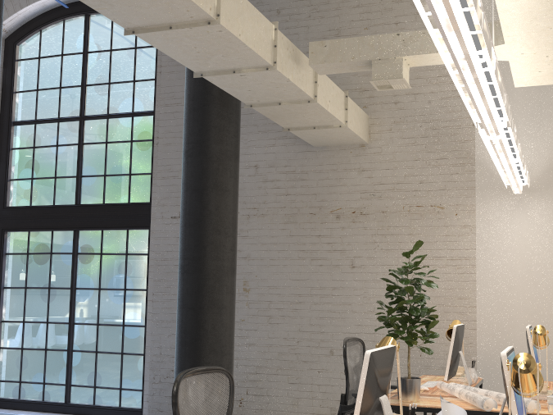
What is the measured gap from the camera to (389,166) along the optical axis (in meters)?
7.36

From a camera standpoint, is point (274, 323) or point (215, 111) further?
point (274, 323)

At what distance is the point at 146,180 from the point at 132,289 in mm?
1297

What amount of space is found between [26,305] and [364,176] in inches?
184

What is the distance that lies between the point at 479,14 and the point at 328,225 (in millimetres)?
4956

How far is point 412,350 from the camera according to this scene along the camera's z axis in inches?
277

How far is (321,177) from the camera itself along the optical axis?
300 inches

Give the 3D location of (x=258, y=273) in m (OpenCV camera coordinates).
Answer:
(-0.19, 0.70, 7.75)

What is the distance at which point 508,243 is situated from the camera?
6834 millimetres

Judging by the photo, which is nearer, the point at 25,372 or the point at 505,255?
the point at 505,255

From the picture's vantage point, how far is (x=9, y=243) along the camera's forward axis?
371 inches

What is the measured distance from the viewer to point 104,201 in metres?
8.97

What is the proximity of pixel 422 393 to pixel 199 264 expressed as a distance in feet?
7.51

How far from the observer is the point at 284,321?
758cm

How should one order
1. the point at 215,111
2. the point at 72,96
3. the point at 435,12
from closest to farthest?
the point at 435,12
the point at 215,111
the point at 72,96

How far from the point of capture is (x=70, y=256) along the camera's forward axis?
29.7 ft

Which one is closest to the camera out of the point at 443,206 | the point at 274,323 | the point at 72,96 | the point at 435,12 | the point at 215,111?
the point at 435,12

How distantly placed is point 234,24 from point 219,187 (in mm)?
2282

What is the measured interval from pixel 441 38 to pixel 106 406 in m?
5.90

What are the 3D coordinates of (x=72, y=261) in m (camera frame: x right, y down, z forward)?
(-2.49, 0.66, 9.00)

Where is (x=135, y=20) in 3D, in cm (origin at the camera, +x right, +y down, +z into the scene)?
(-82, -108, 429)

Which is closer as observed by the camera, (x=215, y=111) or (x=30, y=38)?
(x=215, y=111)

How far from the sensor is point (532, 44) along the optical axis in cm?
472
